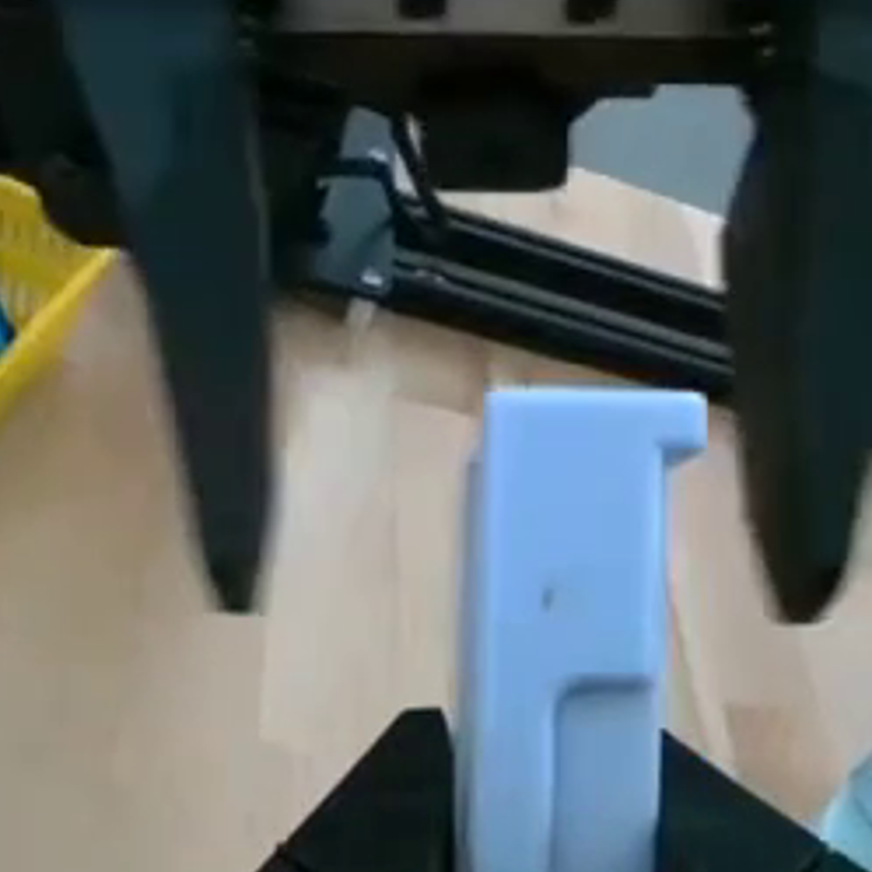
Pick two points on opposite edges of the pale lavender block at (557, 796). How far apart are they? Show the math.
True size ≈ 1.5 cm
Endpoints: (455, 787), (657, 805)
Size in the image = √((657 − 455)² + (805 − 787)²) = 203 px
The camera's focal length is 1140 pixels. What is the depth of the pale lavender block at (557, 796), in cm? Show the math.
Distance from the camera = focal length × true size / size in the image = 1140 × 1.5 / 203 = 8.4 cm
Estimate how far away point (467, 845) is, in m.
0.081
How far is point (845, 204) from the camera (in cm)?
12.1
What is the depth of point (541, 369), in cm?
55.7
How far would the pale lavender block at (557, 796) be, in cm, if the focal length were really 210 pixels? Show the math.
Distance from the camera = focal length × true size / size in the image = 210 × 1.5 / 203 = 1.6 cm
